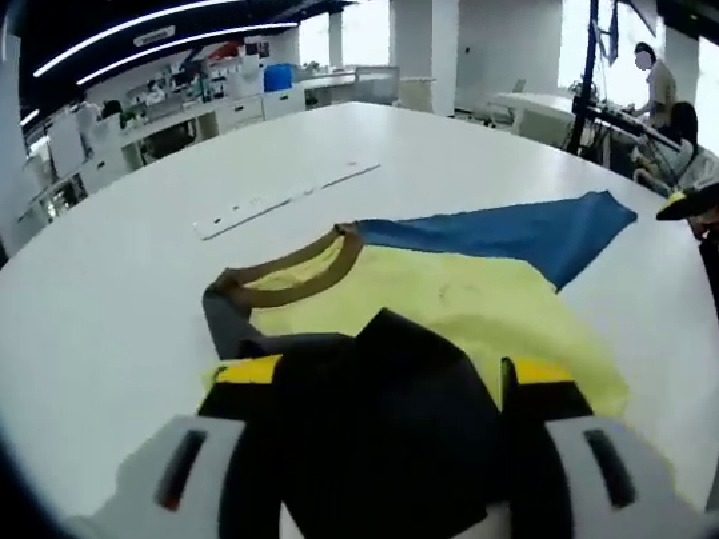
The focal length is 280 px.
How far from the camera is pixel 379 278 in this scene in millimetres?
237

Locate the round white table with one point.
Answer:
[99, 315]

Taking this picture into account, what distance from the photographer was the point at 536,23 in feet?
8.229

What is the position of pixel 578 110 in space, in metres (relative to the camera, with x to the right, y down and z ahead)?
(0.678, -0.490, 0.573)

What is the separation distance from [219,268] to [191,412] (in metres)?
0.153

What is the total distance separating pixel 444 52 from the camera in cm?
331.7

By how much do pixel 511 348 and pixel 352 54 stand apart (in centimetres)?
679.1

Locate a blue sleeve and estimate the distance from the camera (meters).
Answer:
(523, 232), 0.277 meters

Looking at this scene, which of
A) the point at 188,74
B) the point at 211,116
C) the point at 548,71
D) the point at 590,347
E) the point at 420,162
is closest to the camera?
the point at 590,347

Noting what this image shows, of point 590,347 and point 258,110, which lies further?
point 258,110

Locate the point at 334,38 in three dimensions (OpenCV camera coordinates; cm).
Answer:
(-79.3, -543.3, 501.2)

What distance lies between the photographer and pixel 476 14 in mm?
3112

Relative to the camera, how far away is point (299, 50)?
18.072 ft

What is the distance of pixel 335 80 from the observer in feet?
8.495

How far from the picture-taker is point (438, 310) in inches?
7.96

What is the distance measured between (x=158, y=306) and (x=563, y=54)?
5.309m

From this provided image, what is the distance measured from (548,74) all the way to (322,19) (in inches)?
212.07

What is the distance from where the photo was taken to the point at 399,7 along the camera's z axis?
3000 millimetres

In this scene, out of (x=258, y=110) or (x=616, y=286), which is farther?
(x=258, y=110)
